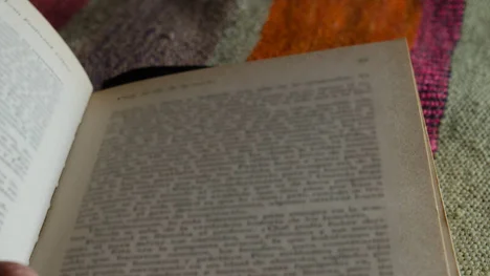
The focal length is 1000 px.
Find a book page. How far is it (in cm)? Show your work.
Pixel: (262, 202)
Edge pixels: (58, 192), (438, 214)
Span in pixels = √((438 - 58)² + (214 - 192)²) = 381 px
True span ≈ 10.8 cm
Depth = focal length · true span / span in pixels = 1000 · 10.8 / 381 = 28.3 cm
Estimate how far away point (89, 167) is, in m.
0.314
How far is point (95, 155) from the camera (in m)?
0.318
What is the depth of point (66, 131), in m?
0.327
